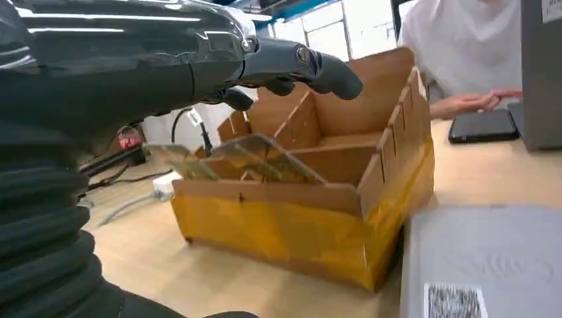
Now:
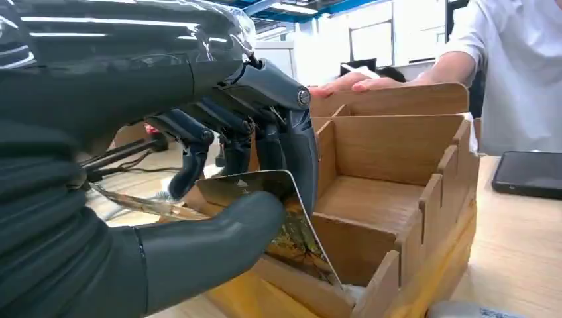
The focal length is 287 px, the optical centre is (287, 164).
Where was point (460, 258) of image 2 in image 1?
[426, 182]
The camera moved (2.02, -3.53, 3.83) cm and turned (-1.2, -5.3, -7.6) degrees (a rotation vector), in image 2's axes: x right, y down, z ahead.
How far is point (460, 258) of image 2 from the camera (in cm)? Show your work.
In image 1: (426, 182)
Lens distortion: small
With the camera's turn undone = (426, 182) rotated by (1.2, 5.3, 7.6) degrees = (457, 198)
Disparity in y = 198 - 258 = -60 px
Pixels from centre = 198 - 164 = 34 px
Depth = (focal length * move down - pixels from centre * move ahead) / disparity = (287 * (-3.53) - 34 * 3.83) / (-60) = (-1013.11 - 130.22) / (-60) = -1143.33 / (-60) = 19.1 cm
